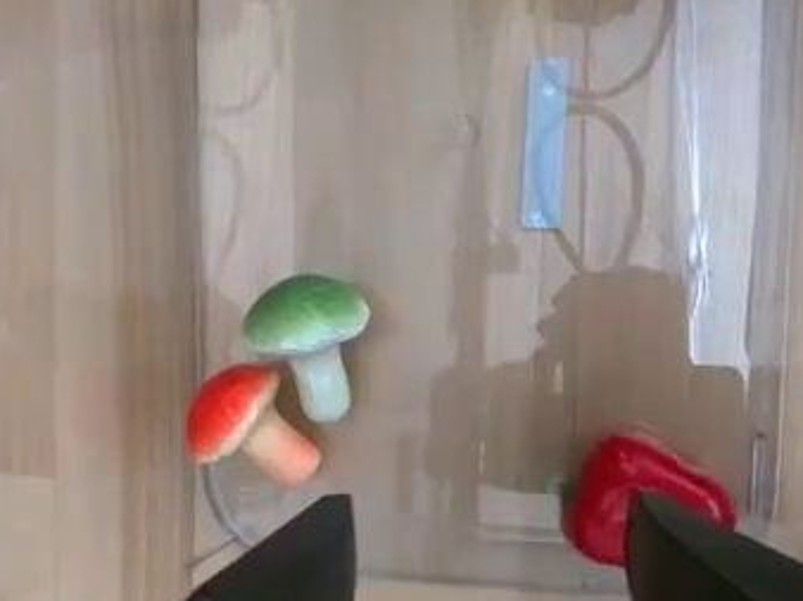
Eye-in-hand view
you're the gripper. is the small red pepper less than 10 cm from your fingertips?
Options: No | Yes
Yes
